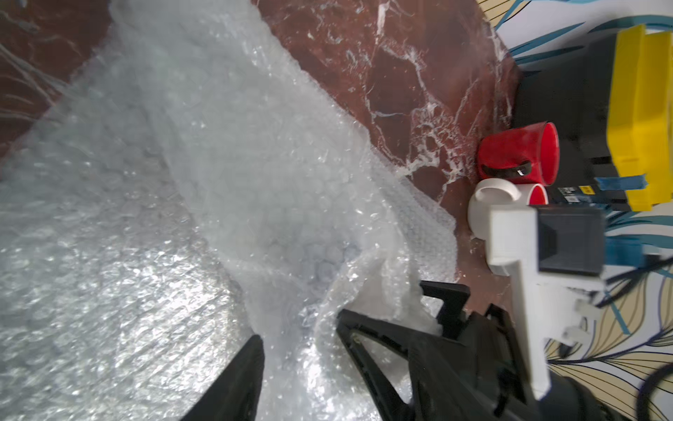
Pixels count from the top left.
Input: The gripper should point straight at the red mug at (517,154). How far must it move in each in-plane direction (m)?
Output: right: 0.262, up: 0.002
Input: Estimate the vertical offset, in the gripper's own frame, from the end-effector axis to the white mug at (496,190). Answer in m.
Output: down: 0.044
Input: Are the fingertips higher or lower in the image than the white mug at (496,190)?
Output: lower
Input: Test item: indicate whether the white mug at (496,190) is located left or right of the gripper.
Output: right
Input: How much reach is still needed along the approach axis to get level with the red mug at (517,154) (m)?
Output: 0.273
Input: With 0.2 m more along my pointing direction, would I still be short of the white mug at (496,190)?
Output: yes
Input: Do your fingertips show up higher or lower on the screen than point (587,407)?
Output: higher
